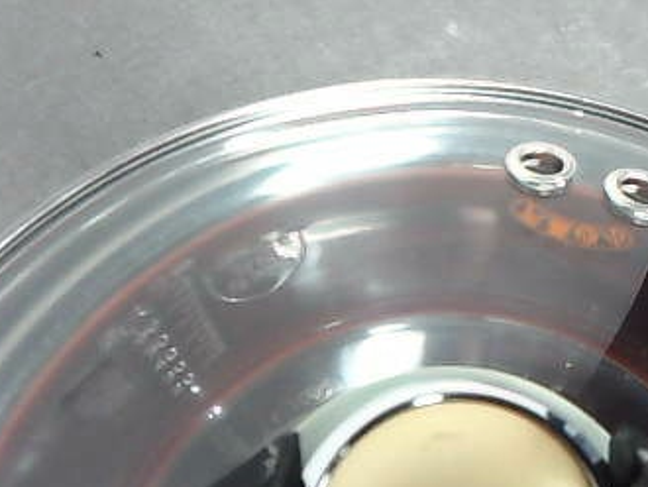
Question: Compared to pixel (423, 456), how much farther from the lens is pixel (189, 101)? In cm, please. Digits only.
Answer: 29.2

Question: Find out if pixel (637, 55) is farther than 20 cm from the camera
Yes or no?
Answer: yes

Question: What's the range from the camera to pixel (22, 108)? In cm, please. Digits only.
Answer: 41.3

